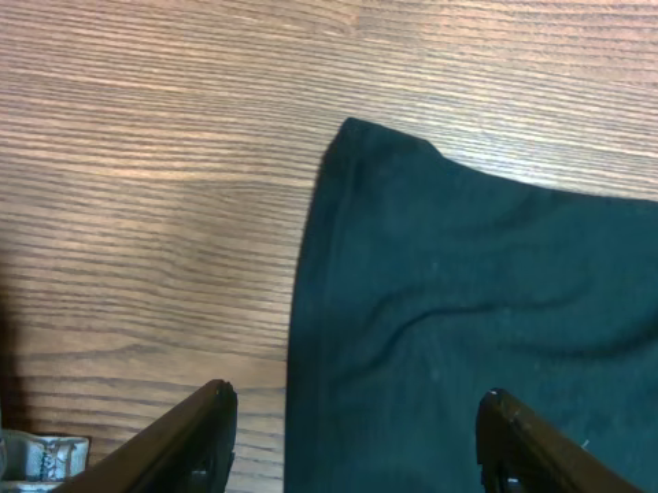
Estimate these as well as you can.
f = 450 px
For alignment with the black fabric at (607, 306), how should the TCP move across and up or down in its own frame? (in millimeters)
The gripper should go 130 millimeters right and 57 millimeters down.
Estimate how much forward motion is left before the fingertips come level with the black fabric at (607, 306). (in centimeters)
Still 12 centimeters.
